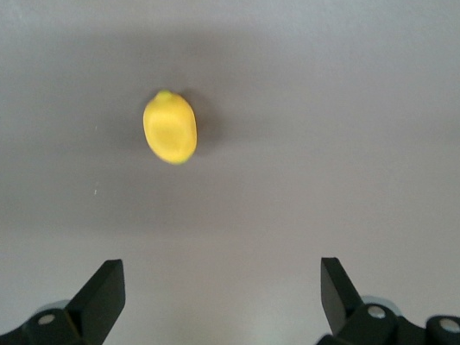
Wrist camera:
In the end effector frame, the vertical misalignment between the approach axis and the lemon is 2.5 in up.
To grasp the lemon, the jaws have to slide left.
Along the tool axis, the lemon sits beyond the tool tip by 9.3 in.
